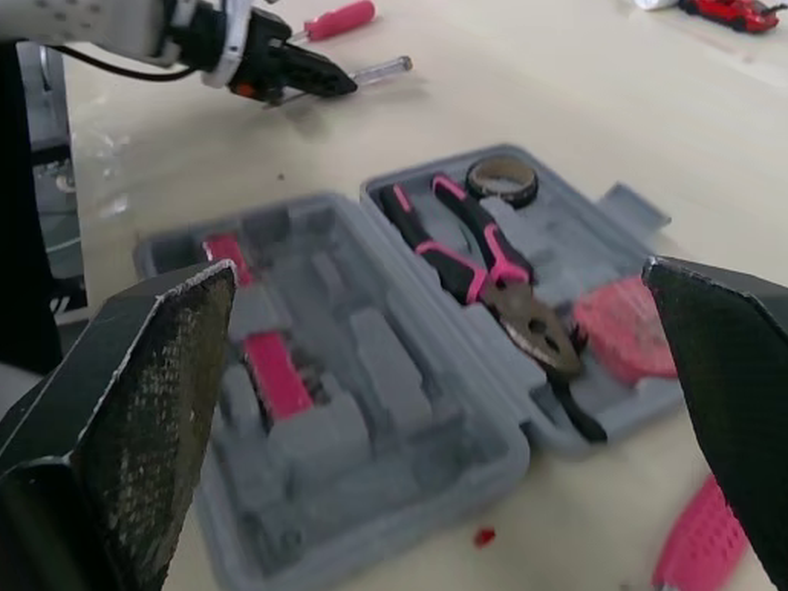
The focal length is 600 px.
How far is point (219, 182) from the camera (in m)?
0.389
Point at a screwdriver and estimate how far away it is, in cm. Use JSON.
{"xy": [351, 16], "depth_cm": 58.4}
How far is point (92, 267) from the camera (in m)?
0.323
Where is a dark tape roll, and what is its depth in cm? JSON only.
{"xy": [487, 173], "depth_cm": 37.5}
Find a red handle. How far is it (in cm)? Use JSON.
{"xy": [706, 547], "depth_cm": 20.3}
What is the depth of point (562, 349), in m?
0.262
